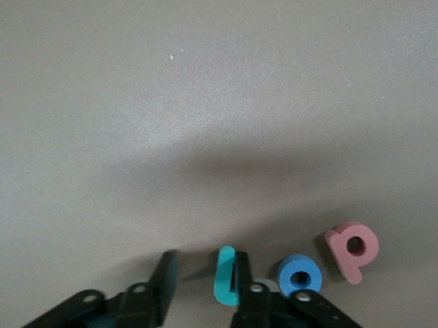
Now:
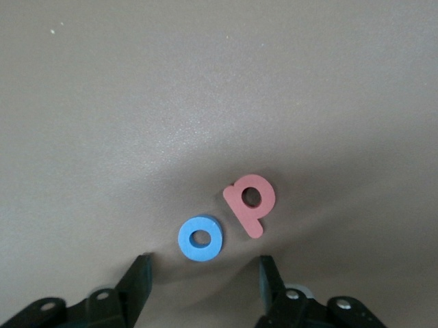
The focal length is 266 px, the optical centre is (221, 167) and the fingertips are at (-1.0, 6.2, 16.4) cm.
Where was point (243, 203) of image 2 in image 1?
[347, 250]
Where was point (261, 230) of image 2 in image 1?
[361, 278]
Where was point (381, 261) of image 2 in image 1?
out of view
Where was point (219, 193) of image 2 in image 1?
[320, 236]
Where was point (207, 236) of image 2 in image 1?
[308, 278]
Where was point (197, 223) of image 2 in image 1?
[299, 265]
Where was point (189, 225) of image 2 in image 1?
[292, 266]
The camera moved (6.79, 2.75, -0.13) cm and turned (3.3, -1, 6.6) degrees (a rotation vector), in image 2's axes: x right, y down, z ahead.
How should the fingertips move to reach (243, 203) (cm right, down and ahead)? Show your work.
Same point in image 1: (347, 250)
Lens distortion: small
Corrected for the turn = (347, 250) rotated by (-3.3, 1, -6.6) degrees = (365, 252)
Disparity in x = 365 − 243 = 122 px
Pixels from centre = 365 − 221 = 144 px
Depth = (focal length × move right − pixels from centre × move ahead) ÷ disparity = (266 × 6.79 − 144 × (-0.13)) ÷ 122 = (1806.14 − (-18.72)) ÷ 122 = 1824.86 ÷ 122 = 15.0 cm
Right of the camera = (x − centre x) × depth ÷ focal length = (243 − 221) × 15.0 ÷ 266 = 1.2 cm
Down from the camera = (y − centre y) × depth ÷ focal length = (203 − 167) × 15.0 ÷ 266 = 2.0 cm
Offset = (right, down, depth) − fingertips = (1.2, 2.0, 15.0) − (-1.0, 6.2, 16.4) = (2.2, -4.2, -1.4) cm
If I closed now, would that point be between the fingertips? no
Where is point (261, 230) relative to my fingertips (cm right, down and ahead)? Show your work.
Same point in image 1: (361, 278)
Lens distortion: small
Corrected for the turn = (361, 278) rotated by (-3.3, 1, -6.6) degrees = (384, 280)
Disparity in x = 384 − 261 = 123 px
Pixels from centre = 384 − 221 = 163 px
Depth = (focal length × move right − pixels from centre × move ahead) ÷ disparity = (266 × 6.79 − 163 × (-0.13)) ÷ 123 = (1806.14 − (-21.19)) ÷ 123 = 1827.33 ÷ 123 = 14.9 cm
Right of the camera = (x − centre x) × depth ÷ focal length = (261 − 221) × 14.9 ÷ 266 = 2.2 cm
Down from the camera = (y − centre y) × depth ÷ focal length = (230 − 167) × 14.9 ÷ 266 = 3.5 cm
Offset = (right, down, depth) − fingertips = (2.2, 3.5, 14.9) − (-1.0, 6.2, 16.4) = (3.2, -2.7, -1.5) cm
If I closed now, would that point be between the fingertips? no
